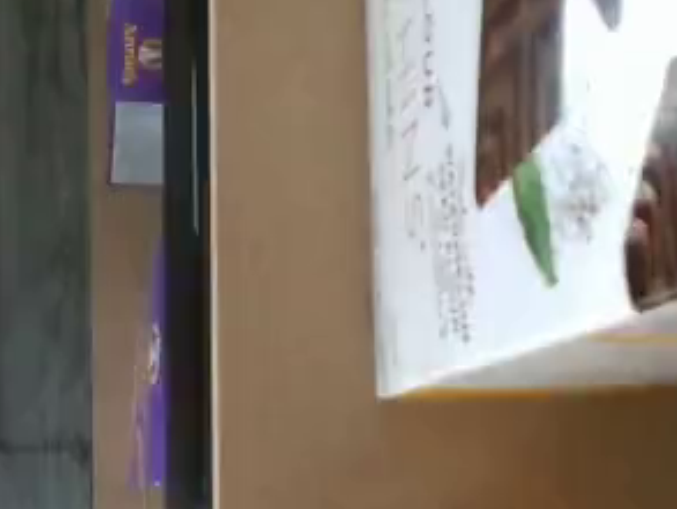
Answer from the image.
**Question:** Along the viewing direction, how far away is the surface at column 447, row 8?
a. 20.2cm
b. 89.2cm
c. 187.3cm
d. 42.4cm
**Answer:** a.

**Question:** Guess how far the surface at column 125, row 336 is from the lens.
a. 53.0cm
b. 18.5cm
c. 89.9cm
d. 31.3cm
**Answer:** c.

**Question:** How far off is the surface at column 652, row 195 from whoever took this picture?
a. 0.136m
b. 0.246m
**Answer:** a.

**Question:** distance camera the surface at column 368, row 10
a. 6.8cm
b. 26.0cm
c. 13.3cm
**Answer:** b.

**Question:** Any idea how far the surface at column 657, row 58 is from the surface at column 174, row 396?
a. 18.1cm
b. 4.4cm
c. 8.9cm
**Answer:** a.

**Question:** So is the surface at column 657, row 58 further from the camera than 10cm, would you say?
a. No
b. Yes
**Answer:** b.

